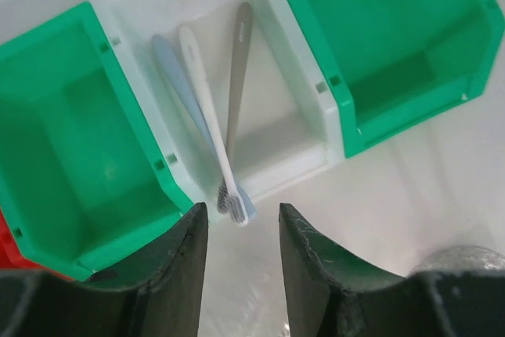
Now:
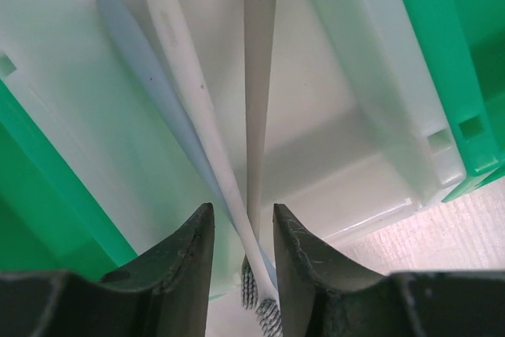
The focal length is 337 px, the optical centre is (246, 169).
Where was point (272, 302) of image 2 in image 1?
[236, 198]
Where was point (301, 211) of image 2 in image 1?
[263, 177]
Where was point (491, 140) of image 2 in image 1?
[346, 87]
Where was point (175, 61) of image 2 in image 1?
[193, 67]
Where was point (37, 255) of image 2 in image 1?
[71, 203]
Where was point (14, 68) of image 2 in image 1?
[119, 42]
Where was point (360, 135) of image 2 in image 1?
[301, 127]
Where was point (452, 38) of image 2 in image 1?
[321, 39]
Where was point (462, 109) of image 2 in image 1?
[330, 71]
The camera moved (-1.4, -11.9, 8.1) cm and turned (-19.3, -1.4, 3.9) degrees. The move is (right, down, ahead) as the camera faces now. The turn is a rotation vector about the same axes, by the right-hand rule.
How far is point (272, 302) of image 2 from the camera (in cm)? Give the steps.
In image 1: (236, 198)
Lens distortion: small
Without the rotation = (236, 198) rotated by (19.3, 1.4, -3.9) degrees = (242, 83)
Disparity in y = 83 - 302 = -219 px
Pixels from centre = 83 - 169 = -86 px
Depth = (focal length * move down - pixels from centre * move ahead) / disparity = (337 * (-11.9) - (-86) * 8.1) / (-219) = (-4010.3 - (-696.6)) / (-219) = -3313.7 / (-219) = 15.1 cm
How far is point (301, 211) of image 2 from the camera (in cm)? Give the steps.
In image 1: (263, 177)
Lens distortion: small
Without the rotation = (263, 177) rotated by (19.3, 1.4, -3.9) degrees = (269, 58)
Disparity in y = 58 - 211 = -153 px
Pixels from centre = 58 - 169 = -111 px
Depth = (focal length * move down - pixels from centre * move ahead) / disparity = (337 * (-11.9) - (-111) * 8.1) / (-153) = (-4010.3 - (-899.1)) / (-153) = -3111.2 / (-153) = 20.3 cm
